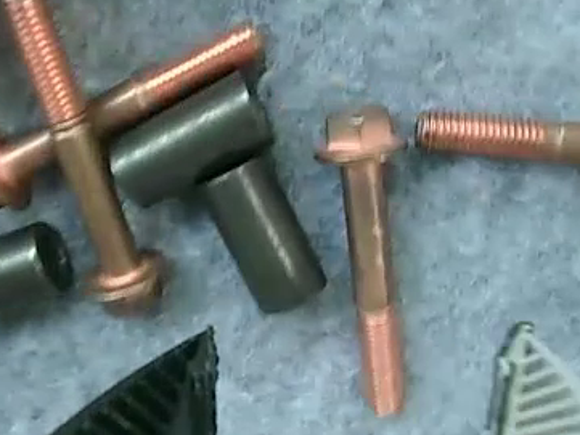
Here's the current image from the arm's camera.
Verify: the surface at x=100, y=132 has smaller depth from the camera than the surface at x=262, y=416.
[A] No
[B] Yes
Answer:
[B] Yes
Estimate depth: the lone bolt at x=367, y=246.
[A] 7.7 centimeters
[B] 16.1 centimeters
[C] 33.7 centimeters
[D] 3.7 centimeters
Answer:
[B] 16.1 centimeters
What is the range offset of the surface at x=58, y=378 behind the surface at x=159, y=119?
[A] 2.8 centimeters
[B] 1.7 centimeters
Answer:
[A] 2.8 centimeters
How far would I have to move to get from the surface at x=423, y=65 to the lone bolt at x=367, y=246 in a straight line?
[A] 2.6 centimeters
[B] 1.0 centimeters
[C] 1.6 centimeters
[D] 4.2 centimeters
Answer:
[D] 4.2 centimeters
Estimate the camera's range to the surface at x=423, y=65.
[A] 16.3 centimeters
[B] 34.3 centimeters
Answer:
[A] 16.3 centimeters
